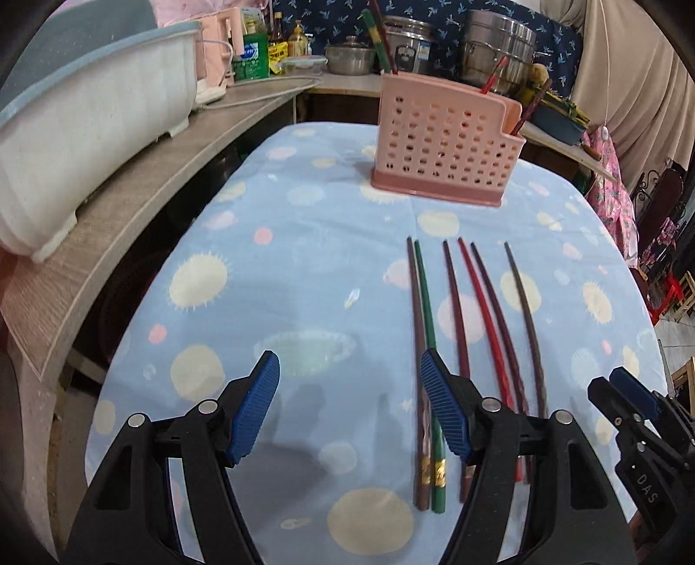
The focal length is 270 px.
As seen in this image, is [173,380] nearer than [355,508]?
No

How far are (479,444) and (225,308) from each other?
0.206m

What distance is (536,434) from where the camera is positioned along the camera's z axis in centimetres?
5.9

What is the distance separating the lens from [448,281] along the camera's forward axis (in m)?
0.234

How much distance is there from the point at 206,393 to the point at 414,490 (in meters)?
0.158

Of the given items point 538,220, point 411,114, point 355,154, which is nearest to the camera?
point 411,114

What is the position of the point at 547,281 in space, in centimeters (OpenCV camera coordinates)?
(22.4, 0.0, 23.9)

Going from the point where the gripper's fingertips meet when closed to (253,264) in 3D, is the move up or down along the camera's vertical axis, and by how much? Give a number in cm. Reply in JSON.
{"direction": "up", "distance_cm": 5.1}

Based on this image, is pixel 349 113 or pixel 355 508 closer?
pixel 355 508

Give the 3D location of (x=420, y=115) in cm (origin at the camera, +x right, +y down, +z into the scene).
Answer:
(7.7, -17.8, 23.9)

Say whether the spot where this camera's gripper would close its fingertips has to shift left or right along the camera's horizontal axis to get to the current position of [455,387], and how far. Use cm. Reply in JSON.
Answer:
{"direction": "right", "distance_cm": 3.9}

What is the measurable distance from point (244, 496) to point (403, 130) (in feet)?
1.171

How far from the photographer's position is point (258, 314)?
8.11 inches

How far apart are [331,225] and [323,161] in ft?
0.483

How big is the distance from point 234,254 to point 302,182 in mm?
138

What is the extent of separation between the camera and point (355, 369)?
18.3 cm

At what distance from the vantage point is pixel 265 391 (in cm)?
9.9

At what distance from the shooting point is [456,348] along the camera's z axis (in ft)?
0.638

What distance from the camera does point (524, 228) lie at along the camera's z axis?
0.960 feet

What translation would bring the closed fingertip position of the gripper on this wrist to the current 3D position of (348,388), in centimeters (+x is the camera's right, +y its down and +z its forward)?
(0.0, 3.8, 4.4)

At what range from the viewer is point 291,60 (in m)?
0.645

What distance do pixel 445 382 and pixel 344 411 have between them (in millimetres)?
97

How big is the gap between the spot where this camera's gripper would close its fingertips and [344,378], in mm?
58

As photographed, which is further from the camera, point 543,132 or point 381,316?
point 543,132

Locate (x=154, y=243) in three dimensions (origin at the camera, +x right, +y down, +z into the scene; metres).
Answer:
(-0.457, -0.091, 0.505)

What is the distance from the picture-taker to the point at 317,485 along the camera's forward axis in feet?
0.432

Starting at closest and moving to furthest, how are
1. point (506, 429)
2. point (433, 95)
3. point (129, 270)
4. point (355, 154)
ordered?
point (506, 429), point (433, 95), point (355, 154), point (129, 270)
